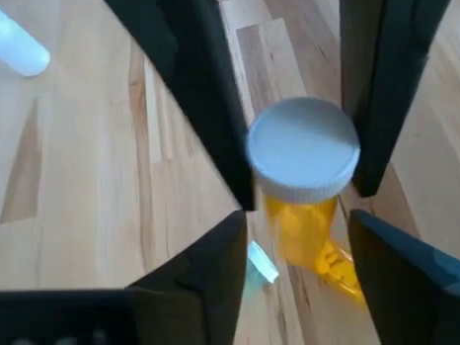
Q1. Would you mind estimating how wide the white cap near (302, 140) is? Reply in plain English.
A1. The physical width of the white cap near (302, 140) comes out to 2.7 cm.

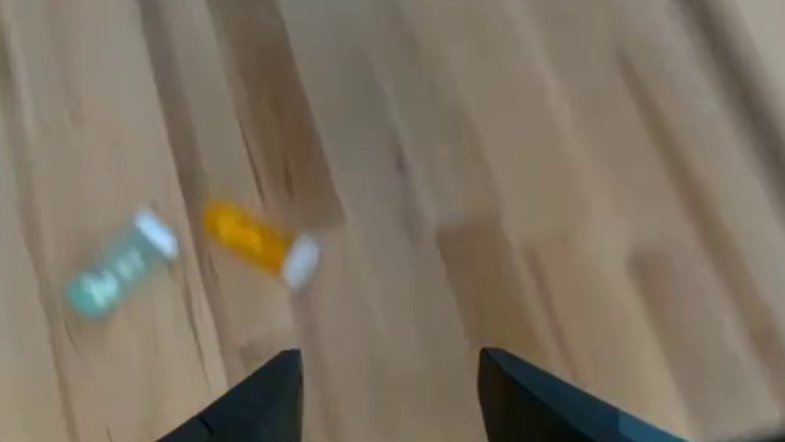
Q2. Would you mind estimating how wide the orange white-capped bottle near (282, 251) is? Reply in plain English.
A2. The physical width of the orange white-capped bottle near (282, 251) comes out to 2.3 cm.

